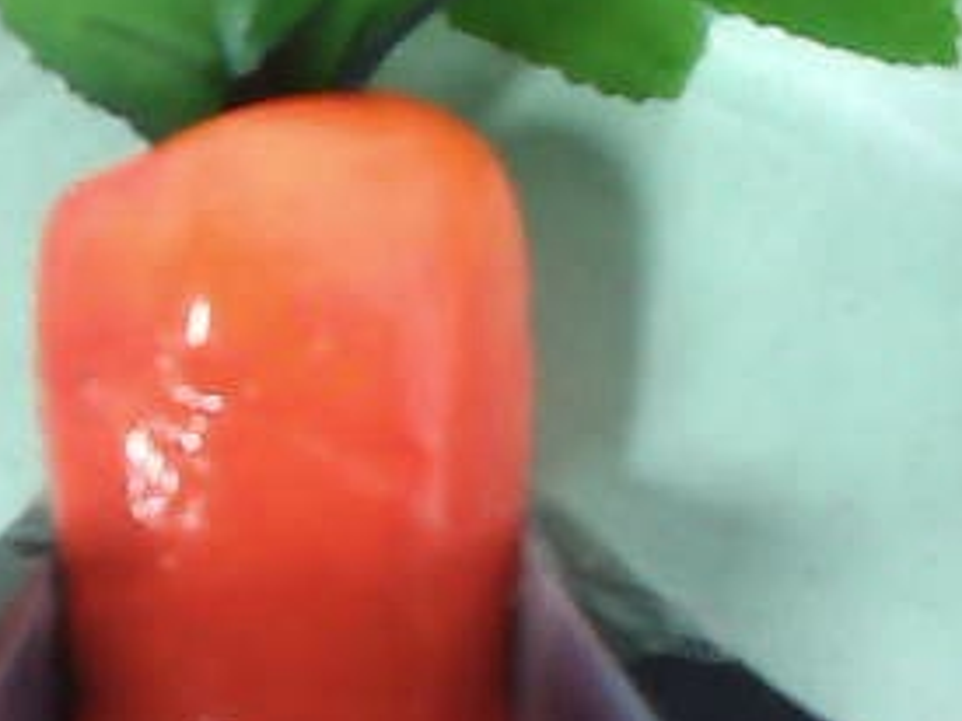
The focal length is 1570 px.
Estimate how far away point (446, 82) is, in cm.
15.5
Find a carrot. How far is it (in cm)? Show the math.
Position in the image: (285, 299)
Opposite edges: (68, 586), (508, 586)
Size in the image = 508 - 68 = 440 px
Real size ≈ 3.2 cm
Distance from the camera = focal length · real size / size in the image = 1570 · 3.2 / 440 = 11.4 cm
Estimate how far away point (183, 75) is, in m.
0.130
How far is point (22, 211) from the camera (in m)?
0.162
